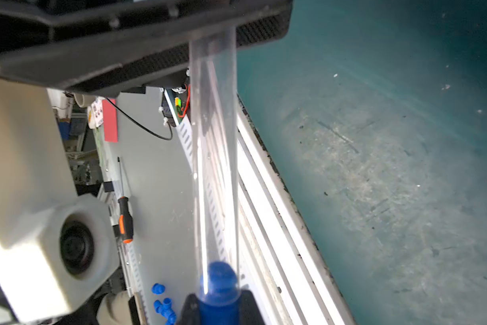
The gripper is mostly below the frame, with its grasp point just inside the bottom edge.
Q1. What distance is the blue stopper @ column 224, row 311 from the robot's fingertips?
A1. 0.018 m.

